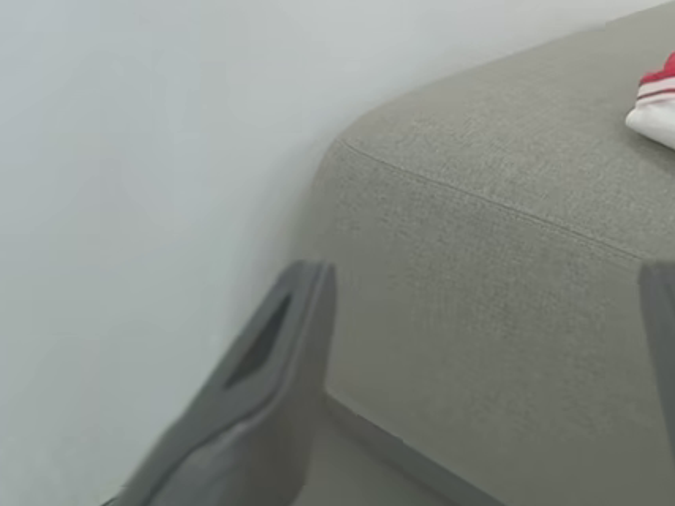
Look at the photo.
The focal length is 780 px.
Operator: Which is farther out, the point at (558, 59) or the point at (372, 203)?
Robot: The point at (558, 59)
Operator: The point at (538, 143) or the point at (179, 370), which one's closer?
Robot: The point at (538, 143)
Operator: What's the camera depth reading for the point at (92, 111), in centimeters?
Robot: 54.2 cm
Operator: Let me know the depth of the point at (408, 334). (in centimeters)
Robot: 56.4 cm
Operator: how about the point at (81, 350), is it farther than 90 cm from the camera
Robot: No
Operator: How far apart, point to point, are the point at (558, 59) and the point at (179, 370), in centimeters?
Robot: 41.4 cm
